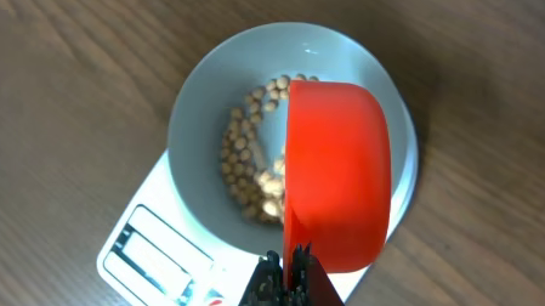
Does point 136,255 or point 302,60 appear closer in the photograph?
point 302,60

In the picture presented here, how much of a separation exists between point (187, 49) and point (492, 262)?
0.851 feet

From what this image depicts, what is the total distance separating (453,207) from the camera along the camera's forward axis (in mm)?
255

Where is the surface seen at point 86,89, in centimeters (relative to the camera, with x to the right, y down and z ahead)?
(-14.9, -5.1, 31.5)

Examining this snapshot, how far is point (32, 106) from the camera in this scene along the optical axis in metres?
0.323

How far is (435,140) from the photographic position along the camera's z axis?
262 millimetres

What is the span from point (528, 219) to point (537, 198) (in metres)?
0.014

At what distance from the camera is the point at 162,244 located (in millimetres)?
266

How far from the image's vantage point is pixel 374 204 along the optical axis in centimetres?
10.9

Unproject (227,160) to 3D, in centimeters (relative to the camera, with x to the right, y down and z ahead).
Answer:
(-2.7, 0.5, 24.1)

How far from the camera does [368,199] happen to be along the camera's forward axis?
109mm

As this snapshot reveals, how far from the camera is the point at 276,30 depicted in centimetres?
20.5

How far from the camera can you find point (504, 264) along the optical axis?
0.805 ft

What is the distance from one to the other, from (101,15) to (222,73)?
166 mm

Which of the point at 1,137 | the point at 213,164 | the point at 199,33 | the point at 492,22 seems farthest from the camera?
the point at 1,137

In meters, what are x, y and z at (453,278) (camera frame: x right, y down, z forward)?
(0.115, 0.080, 0.250)

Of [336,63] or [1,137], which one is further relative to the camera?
[1,137]

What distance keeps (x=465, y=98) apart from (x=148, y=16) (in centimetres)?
24.5

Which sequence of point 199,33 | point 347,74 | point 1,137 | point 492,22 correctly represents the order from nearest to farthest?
point 347,74 → point 492,22 → point 199,33 → point 1,137

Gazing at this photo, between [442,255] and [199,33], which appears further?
[199,33]

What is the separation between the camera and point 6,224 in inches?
12.34

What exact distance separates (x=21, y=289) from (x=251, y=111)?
0.761 ft

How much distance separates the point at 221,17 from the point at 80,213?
185 mm
